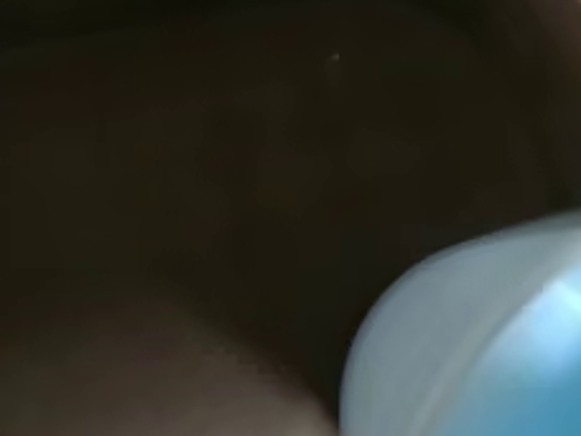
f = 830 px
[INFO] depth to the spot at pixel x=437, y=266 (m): 0.152
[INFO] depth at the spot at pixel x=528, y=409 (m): 0.126
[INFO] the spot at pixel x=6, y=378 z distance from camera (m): 0.142
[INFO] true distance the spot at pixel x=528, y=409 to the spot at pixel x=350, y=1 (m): 0.081
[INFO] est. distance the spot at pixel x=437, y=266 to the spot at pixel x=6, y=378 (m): 0.074
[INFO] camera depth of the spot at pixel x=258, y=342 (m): 0.148
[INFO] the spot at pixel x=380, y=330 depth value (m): 0.149
